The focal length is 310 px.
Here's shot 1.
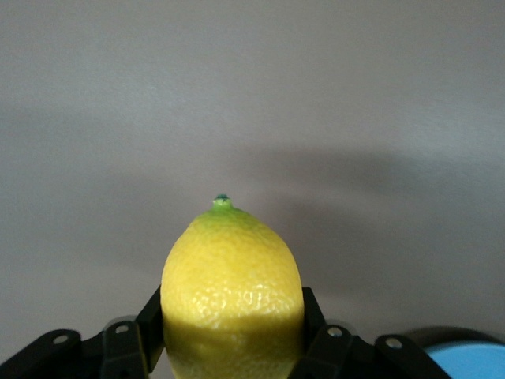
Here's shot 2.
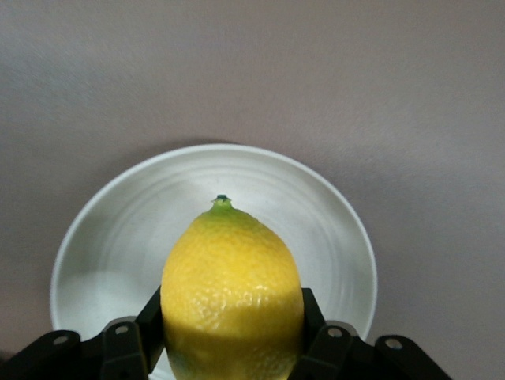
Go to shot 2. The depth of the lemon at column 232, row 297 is 11.4 cm.
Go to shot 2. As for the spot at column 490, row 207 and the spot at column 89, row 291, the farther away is the spot at column 490, row 207.
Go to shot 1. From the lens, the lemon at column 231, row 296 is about 11.0 cm away.
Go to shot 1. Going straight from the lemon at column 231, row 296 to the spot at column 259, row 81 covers 19.3 cm.
